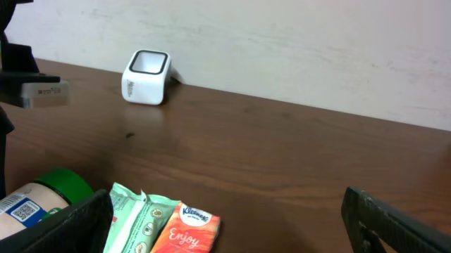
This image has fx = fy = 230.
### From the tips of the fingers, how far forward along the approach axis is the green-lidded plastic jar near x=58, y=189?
98 mm.

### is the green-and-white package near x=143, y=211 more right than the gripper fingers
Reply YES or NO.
NO.

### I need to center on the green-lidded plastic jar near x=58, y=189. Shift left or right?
Left.

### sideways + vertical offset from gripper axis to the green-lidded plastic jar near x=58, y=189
157 mm to the left, then 74 mm down.

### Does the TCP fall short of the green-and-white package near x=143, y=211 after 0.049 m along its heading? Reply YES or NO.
YES.

